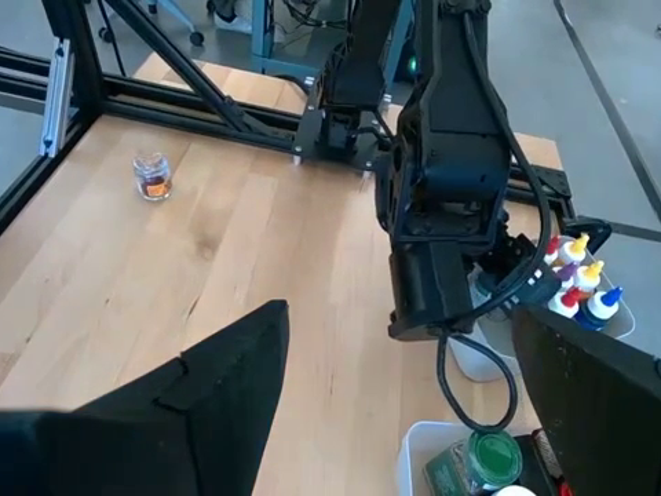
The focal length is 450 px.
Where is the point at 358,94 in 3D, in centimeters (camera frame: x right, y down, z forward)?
(3.7, -19.9, 57.7)

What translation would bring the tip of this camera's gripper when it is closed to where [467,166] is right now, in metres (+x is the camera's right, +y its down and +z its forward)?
(0.067, -0.069, 0.167)

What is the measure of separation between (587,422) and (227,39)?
257.2 centimetres

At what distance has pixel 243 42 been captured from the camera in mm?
2328

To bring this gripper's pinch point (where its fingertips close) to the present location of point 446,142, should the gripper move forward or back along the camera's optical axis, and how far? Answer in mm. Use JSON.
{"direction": "forward", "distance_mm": 167}

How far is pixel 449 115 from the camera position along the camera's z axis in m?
0.279

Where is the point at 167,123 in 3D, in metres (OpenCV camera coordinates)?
(-0.239, -0.184, 0.679)

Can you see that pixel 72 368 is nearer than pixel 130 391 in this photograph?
No

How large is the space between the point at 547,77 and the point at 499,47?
0.392 m

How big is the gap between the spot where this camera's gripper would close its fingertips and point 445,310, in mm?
196

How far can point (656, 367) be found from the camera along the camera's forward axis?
0.223ft

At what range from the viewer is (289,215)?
61.0cm

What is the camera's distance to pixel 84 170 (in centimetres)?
61.2

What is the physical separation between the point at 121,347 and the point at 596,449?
0.476 m

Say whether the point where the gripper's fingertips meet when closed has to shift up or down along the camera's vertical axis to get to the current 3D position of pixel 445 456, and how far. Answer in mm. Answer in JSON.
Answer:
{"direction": "down", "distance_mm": 157}

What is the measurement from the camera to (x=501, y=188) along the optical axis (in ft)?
0.947

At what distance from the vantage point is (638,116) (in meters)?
2.605

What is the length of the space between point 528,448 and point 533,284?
14.1 centimetres

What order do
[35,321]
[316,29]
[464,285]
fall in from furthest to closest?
[316,29]
[35,321]
[464,285]

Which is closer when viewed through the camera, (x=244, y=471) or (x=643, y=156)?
(x=244, y=471)

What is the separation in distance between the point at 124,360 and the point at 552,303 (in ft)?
1.459

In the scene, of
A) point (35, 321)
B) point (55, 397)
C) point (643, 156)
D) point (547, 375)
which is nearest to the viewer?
point (547, 375)

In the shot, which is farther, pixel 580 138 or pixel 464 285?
pixel 580 138

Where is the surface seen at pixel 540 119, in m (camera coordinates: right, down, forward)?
(1.178, -0.722, 2.413)

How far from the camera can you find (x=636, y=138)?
96.41 inches

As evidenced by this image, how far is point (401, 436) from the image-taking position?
1.469ft

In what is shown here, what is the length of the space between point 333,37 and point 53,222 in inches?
73.58
